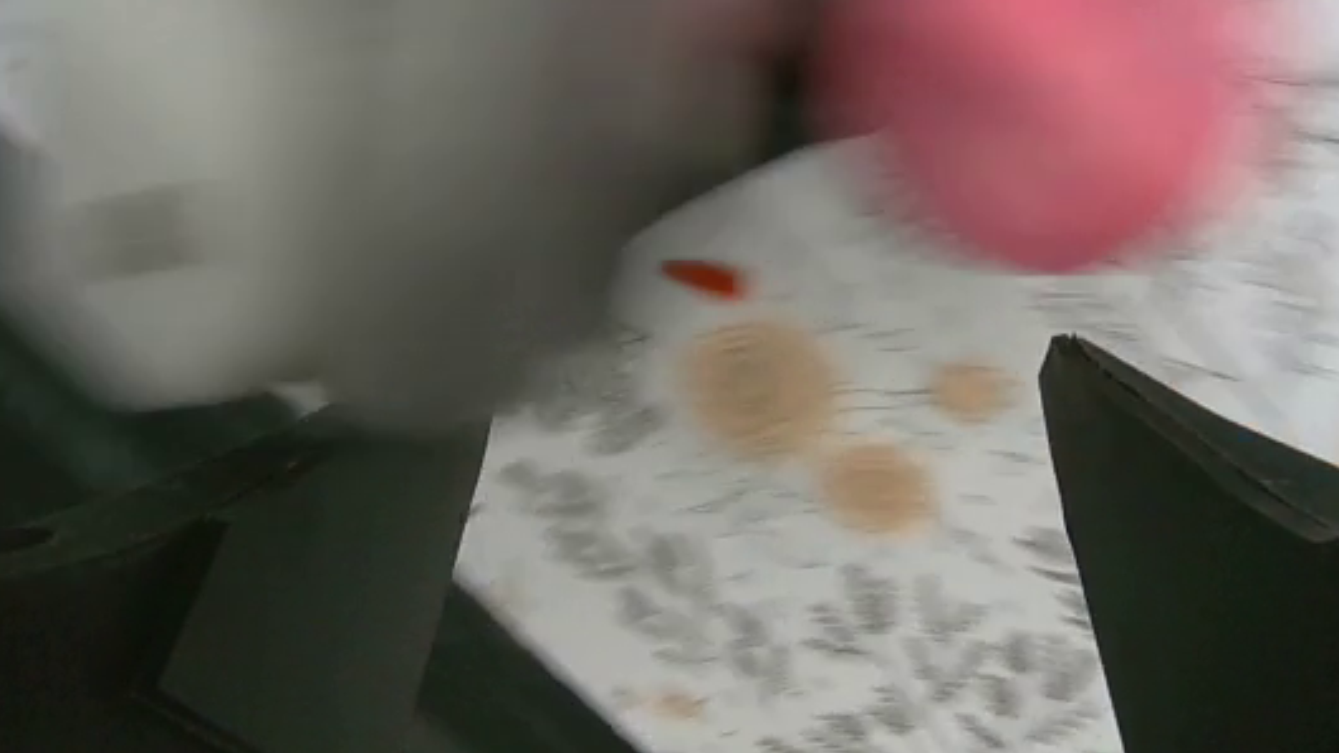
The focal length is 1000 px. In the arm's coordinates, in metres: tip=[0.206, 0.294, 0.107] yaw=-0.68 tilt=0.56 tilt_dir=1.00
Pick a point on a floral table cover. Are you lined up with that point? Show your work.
Floral table cover: at (769, 511)
Where the gripper would land: (797, 189)
Offset right in the image ≈ -0.008 m
Offset up in the image ≈ -0.092 m
Image right, in the arm's axes = (cos(yaw), sin(yaw)) = (cos(-0.68), sin(-0.68)) = (0.778, -0.629)
Image up, in the arm's axes = (-sin(yaw), cos(yaw)) = (0.629, 0.778)
Move = offset right × image right + offset up × image up = -0.008 × (0.778, -0.629) + (-0.092) × (0.629, 0.778) = (-0.064, -0.067) m
New position = tip + move = (0.206, 0.294) + (-0.064, -0.067) = (0.142, 0.227) m
Distance to move = √((-0.064)² + (-0.067)²) = 0.093 m
Lined up (within 0.02 m)? 0.093 ≥ 0.02, so no
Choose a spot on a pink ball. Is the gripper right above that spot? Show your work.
Pink ball: at (1044, 36)
Where the gripper would land: (797, 189)
Offset right in the image ≈ 0.029 m
Offset up in the image ≈ 0.053 m
Image right, in the arm's axes = (cos(yaw), sin(yaw)) = (cos(-0.68), sin(-0.68)) = (0.778, -0.629)
Image up, in the arm's axes = (-sin(yaw), cos(yaw)) = (0.629, 0.778)
Move = offset right × image right + offset up × image up = 0.029 × (0.778, -0.629) + 0.053 × (0.629, 0.778) = (0.056, 0.023) m
New position = tip + move = (0.206, 0.294) + (0.056, 0.023) = (0.262, 0.317) m
Distance to move = √(0.056² + 0.023²) = 0.061 m
Lined up (within 0.02 m)? 0.061 ≥ 0.02, so no
